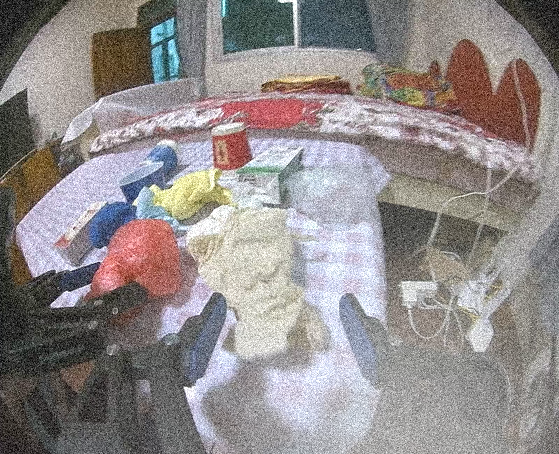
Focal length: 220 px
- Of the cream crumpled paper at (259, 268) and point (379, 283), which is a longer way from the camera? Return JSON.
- {"result": "point (379, 283)"}
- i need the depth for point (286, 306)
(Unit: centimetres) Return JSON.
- {"result_cm": 11.3}
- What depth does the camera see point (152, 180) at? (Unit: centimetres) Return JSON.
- {"result_cm": 26.1}
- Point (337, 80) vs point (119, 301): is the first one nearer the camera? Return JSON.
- {"result": false}
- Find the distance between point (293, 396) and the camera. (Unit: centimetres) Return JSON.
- {"result_cm": 10.2}
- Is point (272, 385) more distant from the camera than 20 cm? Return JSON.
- {"result": false}
